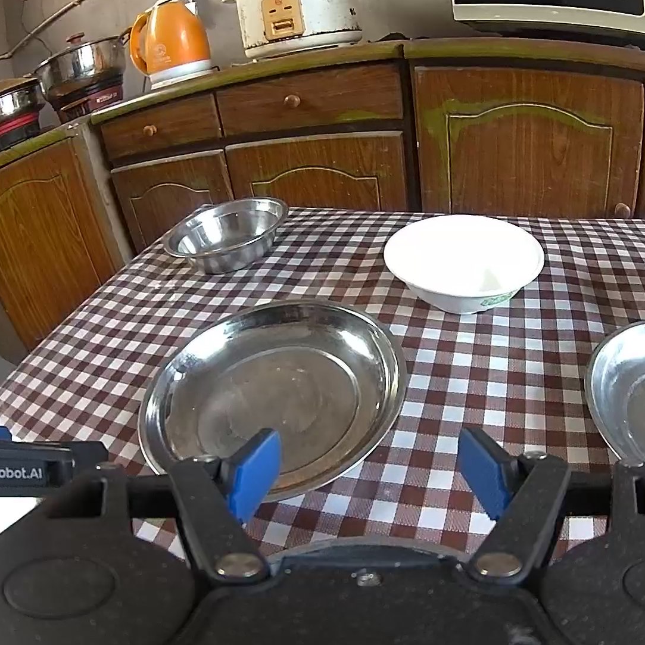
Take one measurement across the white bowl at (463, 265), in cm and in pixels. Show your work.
True size ≈ 14.9 cm
Edges: (386, 264), (543, 264)
Size in the image = 543 - 386 = 157 px
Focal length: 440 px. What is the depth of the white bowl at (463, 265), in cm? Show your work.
Depth = focal length · true size / size in the image = 440 · 14.9 / 157 = 41.8 cm
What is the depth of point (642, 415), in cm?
29.2
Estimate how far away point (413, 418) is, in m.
0.326
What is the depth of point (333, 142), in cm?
75.7
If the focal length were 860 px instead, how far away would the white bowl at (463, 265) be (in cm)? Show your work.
Depth = focal length · true size / size in the image = 860 · 14.9 / 157 = 81.6 cm
